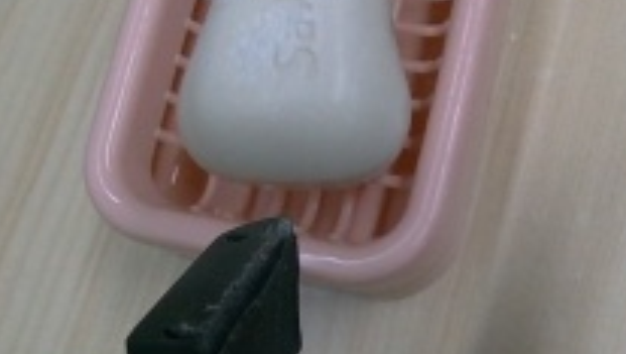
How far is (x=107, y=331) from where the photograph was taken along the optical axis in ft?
0.612

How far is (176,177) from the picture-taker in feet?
0.573

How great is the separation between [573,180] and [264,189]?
0.078m

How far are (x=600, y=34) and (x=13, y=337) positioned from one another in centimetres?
17.8

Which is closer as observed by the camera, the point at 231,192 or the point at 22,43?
the point at 231,192

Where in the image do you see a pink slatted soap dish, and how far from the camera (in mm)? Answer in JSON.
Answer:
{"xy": [446, 186], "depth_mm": 138}

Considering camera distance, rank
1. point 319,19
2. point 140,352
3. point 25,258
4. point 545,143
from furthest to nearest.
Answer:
1. point 25,258
2. point 545,143
3. point 319,19
4. point 140,352

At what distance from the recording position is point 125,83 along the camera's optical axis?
16.6cm

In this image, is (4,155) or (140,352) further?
(4,155)

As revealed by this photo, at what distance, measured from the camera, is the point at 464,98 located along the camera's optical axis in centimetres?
14.1

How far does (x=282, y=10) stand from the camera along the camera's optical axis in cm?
13.9

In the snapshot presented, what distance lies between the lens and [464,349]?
0.520 feet

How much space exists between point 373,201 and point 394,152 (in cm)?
2.2

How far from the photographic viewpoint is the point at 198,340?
0.069m

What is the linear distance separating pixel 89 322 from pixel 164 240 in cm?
5.0

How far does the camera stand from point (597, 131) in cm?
16.1

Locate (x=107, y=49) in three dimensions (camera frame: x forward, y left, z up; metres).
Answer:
(0.208, 0.058, 0.036)

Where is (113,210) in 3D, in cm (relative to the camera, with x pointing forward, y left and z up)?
(15.9, 4.4, -0.8)
